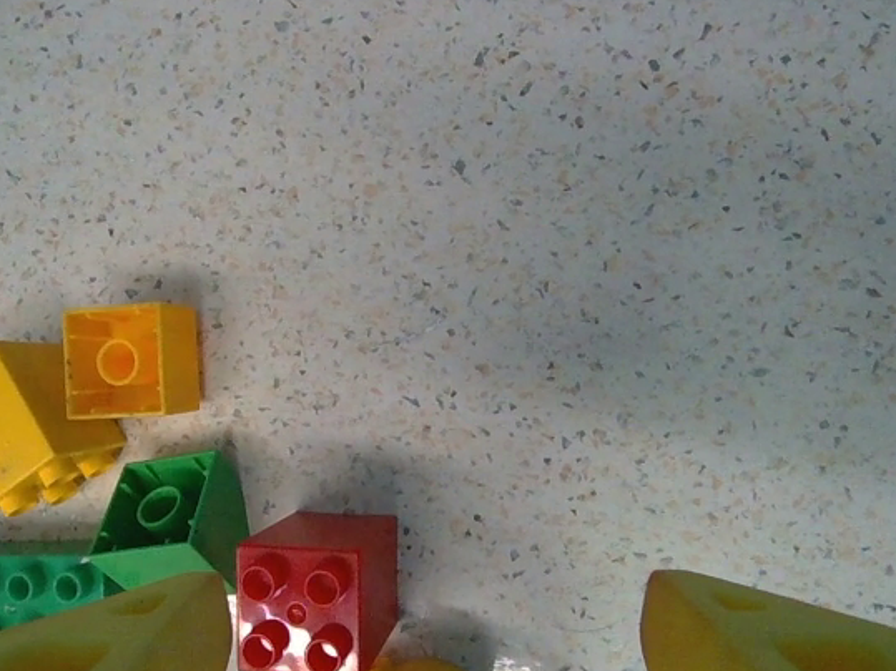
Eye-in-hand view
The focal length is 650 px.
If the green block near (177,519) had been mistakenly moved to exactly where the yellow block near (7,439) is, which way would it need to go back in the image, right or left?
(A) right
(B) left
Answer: A
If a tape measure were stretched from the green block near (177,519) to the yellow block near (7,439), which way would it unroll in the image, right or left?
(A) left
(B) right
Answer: A
